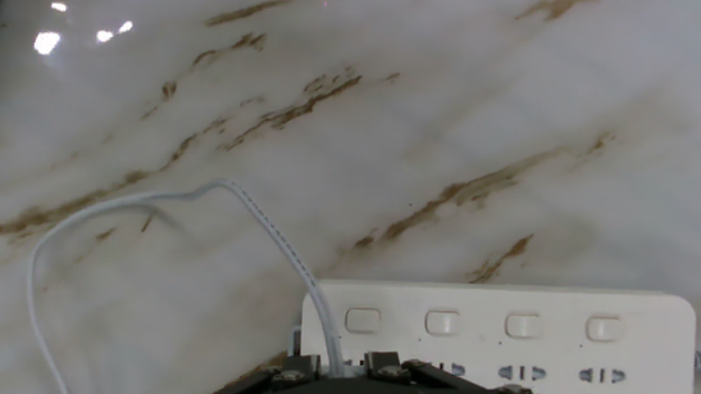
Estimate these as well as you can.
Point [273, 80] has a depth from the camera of 0.336 m.
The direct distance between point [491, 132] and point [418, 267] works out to 0.088 m.
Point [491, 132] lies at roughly 0.336 m from the camera.
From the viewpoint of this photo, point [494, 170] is 0.335 m away.
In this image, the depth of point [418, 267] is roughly 0.333 m.
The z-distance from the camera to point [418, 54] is 0.337 m.
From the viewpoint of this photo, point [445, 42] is 0.337 m away.
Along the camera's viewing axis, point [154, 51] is 0.336 m out.
